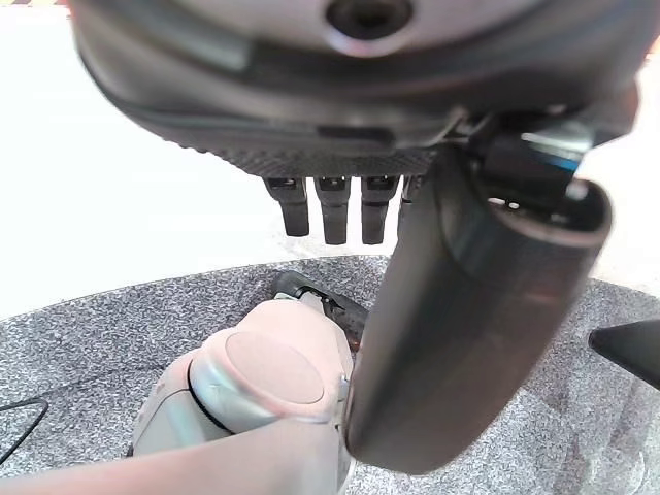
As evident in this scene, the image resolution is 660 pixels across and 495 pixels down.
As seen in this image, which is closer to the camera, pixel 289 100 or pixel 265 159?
pixel 289 100

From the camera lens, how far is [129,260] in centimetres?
44.5

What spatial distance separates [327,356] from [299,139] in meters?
0.175

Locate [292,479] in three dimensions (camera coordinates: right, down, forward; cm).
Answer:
(-1.9, 7.9, 11.3)

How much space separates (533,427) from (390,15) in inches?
27.10

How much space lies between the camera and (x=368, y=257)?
50.7 cm

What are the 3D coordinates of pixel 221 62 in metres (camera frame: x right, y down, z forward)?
(-0.019, -0.030, 0.048)

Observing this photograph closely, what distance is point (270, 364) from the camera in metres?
0.162

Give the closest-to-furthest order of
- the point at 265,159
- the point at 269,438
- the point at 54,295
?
the point at 265,159
the point at 269,438
the point at 54,295

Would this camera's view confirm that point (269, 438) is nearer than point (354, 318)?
Yes

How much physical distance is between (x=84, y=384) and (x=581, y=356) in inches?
31.56

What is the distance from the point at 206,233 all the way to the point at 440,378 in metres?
0.464

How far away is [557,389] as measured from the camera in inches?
22.27

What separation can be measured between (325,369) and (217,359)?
0.069m

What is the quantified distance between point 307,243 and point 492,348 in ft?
1.450

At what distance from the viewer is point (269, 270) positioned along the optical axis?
480mm

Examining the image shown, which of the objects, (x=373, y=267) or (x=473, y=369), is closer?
(x=473, y=369)

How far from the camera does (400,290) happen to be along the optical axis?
7.0 centimetres

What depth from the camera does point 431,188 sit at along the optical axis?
62 millimetres

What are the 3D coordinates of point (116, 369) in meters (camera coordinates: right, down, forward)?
(-0.315, 0.152, 0.433)

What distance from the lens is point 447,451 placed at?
0.089 meters

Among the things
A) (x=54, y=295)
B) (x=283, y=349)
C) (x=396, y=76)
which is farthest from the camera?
(x=54, y=295)

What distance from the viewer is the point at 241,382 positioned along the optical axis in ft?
0.461
